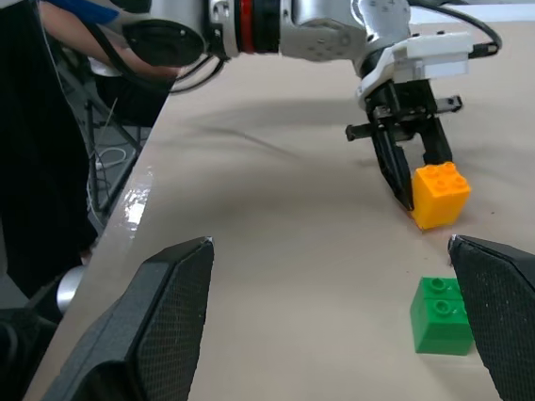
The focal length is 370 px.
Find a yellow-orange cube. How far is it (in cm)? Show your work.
Position in the image: (440, 190)
Edges: (441, 165), (441, 225)
Size in the image = 225 − 165 = 60 px
Real size ≈ 4.6 cm
Distance from the camera = focal length × real size / size in the image = 370 × 4.6 / 60 = 28.4 cm
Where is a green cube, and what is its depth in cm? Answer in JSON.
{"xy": [438, 313], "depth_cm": 19.9}
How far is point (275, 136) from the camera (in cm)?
39.3
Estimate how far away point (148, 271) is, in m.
0.07
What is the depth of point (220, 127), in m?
0.41
